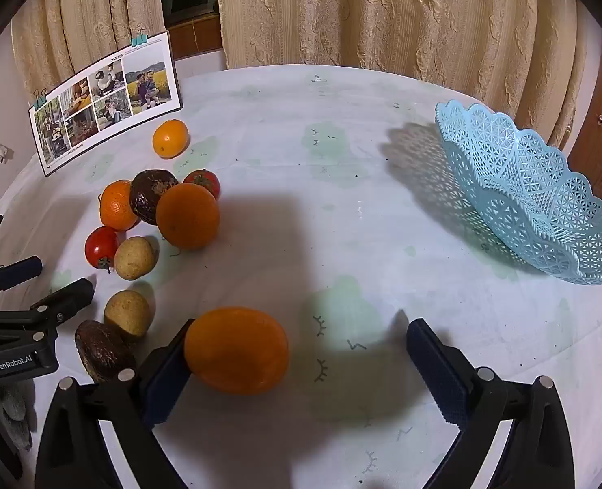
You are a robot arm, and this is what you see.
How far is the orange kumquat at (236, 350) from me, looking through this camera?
3.2 inches
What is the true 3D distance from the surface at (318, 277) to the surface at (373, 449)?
3.6 inches
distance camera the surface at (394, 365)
4.0 inches
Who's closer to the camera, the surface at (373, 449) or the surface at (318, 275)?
the surface at (373, 449)
